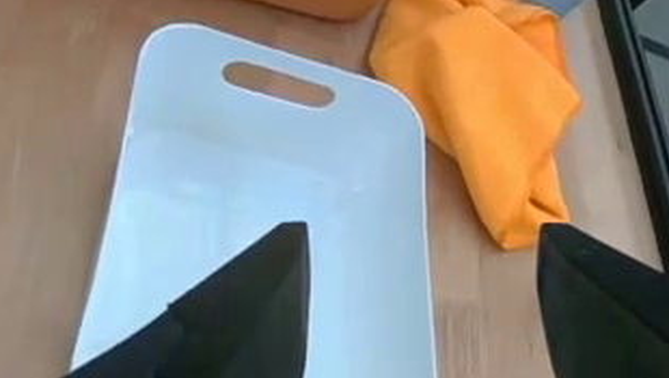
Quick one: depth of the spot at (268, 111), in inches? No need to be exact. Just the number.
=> 14
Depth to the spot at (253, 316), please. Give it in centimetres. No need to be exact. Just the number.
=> 8
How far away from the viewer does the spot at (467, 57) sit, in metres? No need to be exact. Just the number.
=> 0.43
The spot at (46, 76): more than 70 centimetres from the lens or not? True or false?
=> False
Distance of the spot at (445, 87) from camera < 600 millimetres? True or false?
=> True
